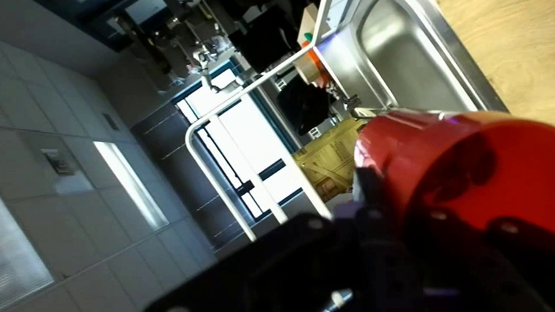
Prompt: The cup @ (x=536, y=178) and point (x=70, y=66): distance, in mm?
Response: Close to 5218 mm.

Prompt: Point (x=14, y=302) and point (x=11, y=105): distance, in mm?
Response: Close to 1738 mm.

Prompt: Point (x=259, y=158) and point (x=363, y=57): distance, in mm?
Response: Close to 4158 mm.

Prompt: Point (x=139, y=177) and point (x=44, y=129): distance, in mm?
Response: Close to 1215 mm.

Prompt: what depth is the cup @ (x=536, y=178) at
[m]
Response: The depth is 0.159 m.

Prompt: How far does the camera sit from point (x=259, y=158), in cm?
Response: Roughly 504.3 cm.

